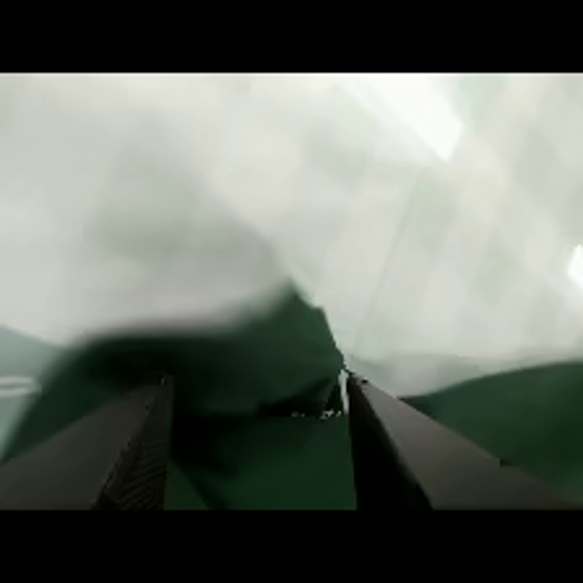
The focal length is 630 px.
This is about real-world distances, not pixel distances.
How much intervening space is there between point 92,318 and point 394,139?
190 millimetres

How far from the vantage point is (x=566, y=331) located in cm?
48.0

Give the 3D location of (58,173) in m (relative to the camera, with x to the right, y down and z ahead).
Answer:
(-0.078, -0.047, 0.230)

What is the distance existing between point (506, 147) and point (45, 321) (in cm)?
30.8

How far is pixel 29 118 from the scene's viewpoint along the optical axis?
221 millimetres

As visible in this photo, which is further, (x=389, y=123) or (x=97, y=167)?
(x=389, y=123)

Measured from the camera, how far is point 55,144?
22.8 centimetres

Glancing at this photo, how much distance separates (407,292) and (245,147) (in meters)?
0.14

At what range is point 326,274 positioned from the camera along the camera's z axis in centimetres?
31.9

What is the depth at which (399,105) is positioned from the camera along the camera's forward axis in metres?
0.34

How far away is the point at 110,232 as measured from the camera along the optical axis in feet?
0.81

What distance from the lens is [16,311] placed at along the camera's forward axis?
22.7 cm

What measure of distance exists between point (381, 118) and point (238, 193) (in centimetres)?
10.1

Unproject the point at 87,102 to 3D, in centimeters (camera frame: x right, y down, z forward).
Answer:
(-6.9, -7.4, 23.3)

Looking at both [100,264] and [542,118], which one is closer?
[100,264]

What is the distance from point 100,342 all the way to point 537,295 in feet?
1.07

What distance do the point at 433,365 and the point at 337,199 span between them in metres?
0.13

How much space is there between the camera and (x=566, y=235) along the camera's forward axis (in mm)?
462

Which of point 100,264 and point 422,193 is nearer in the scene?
point 100,264

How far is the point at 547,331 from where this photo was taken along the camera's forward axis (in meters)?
0.46

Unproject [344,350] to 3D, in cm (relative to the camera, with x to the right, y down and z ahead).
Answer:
(3.9, 2.6, 33.4)
